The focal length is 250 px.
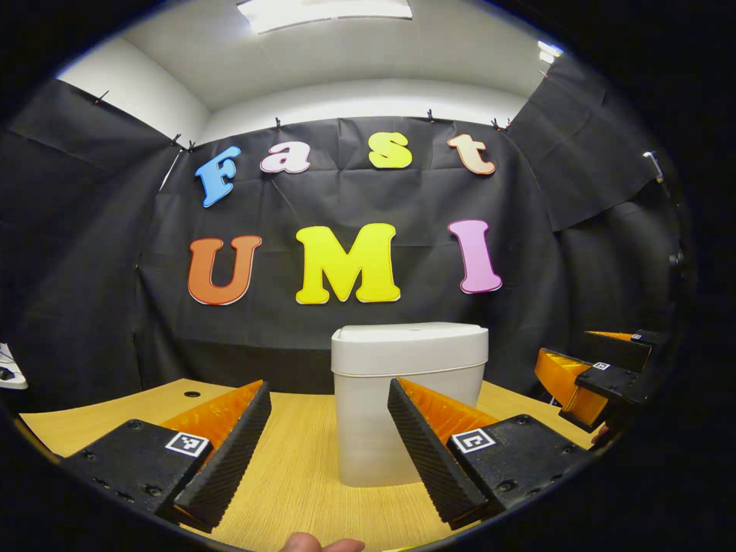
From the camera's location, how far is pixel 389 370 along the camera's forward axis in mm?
244

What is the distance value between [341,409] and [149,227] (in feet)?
3.706

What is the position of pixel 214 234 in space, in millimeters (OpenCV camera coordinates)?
(-622, -198, 847)

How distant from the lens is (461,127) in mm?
980

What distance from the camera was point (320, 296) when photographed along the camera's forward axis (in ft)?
2.676

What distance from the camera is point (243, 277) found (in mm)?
811

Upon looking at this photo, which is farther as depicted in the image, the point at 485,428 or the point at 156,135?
the point at 156,135

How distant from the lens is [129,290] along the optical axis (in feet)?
2.027

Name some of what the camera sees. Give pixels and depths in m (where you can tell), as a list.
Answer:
- white plastic desktop garbage bin (370, 414): 0.239 m
- light wood-grain table (296, 475)

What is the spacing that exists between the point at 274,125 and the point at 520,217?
134.9 cm

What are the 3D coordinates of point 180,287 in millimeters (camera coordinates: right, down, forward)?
(-724, 46, 749)

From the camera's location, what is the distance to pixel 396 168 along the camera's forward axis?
95.7cm

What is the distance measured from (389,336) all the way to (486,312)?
2.240ft

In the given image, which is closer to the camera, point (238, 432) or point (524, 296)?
point (238, 432)

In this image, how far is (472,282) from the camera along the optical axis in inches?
32.21

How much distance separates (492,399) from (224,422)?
0.746m

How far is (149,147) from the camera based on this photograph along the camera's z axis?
65.4cm

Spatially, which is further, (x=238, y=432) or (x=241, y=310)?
(x=241, y=310)
